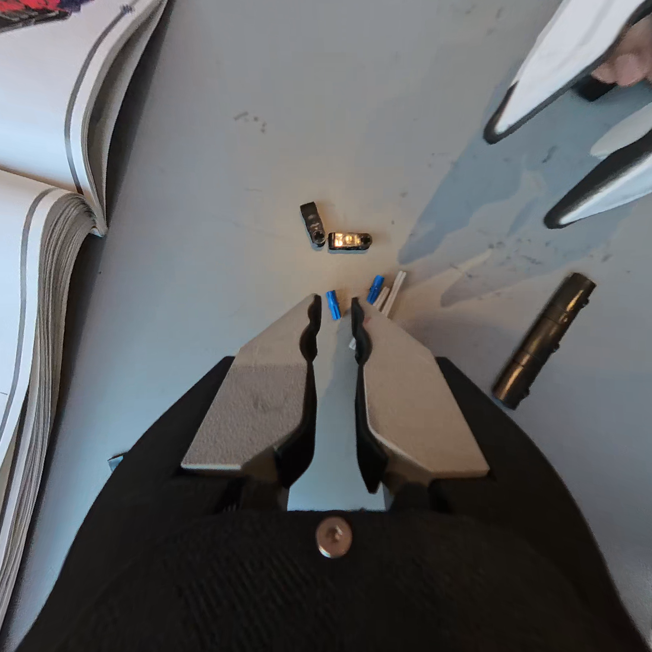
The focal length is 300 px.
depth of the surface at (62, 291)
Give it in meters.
0.143
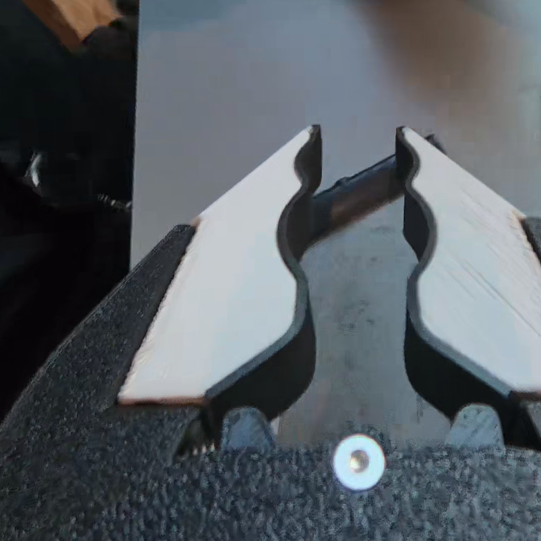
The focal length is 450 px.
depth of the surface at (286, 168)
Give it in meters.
0.111
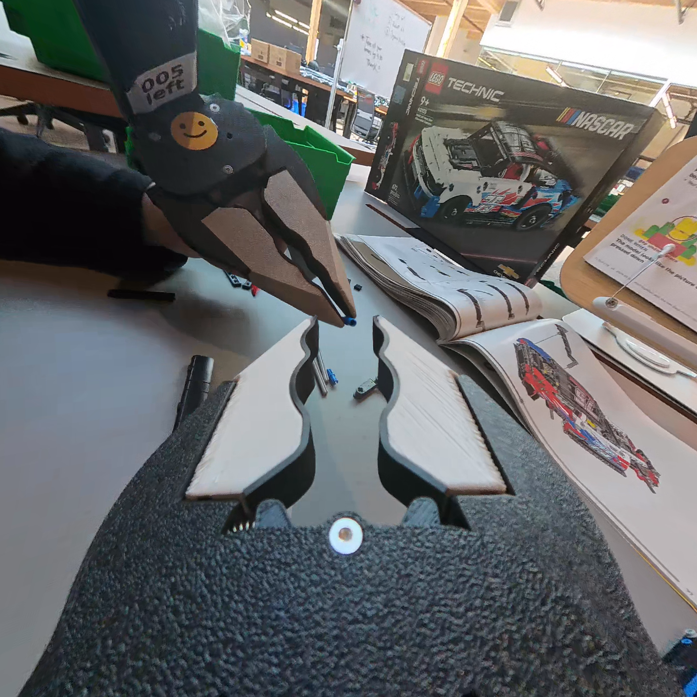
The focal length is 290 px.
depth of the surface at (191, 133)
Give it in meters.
0.173
